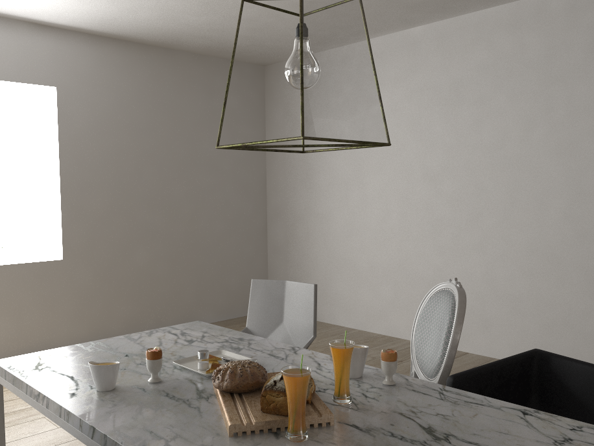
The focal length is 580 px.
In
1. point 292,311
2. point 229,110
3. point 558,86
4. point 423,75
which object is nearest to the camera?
point 292,311

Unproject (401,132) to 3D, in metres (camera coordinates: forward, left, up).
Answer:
(4.44, -0.80, 0.69)

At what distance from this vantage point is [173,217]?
4.88m

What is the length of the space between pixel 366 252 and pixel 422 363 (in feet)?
8.52

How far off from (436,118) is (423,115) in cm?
12

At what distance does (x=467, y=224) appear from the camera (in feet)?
13.4

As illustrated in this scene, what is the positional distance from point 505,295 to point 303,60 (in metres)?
3.12

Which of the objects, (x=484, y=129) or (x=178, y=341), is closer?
(x=178, y=341)

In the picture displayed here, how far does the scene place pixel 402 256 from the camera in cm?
448

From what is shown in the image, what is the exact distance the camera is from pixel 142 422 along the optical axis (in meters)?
1.44

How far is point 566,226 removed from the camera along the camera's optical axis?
11.8 ft

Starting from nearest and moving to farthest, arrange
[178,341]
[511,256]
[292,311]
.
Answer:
[178,341] → [292,311] → [511,256]

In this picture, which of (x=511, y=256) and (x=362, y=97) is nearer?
(x=362, y=97)

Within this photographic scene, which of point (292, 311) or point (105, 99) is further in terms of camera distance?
point (105, 99)

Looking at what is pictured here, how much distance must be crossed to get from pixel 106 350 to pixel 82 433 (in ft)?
2.21

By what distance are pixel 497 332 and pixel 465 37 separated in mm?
2045

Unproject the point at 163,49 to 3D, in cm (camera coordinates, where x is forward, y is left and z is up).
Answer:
(476, 111, 144)

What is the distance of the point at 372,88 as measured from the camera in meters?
1.39

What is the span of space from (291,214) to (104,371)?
3776 mm

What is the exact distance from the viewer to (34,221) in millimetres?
4472

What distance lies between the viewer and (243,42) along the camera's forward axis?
4.66 metres

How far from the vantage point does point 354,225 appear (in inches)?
190

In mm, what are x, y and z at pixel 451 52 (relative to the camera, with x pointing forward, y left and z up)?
(4102, -1097, 1205)
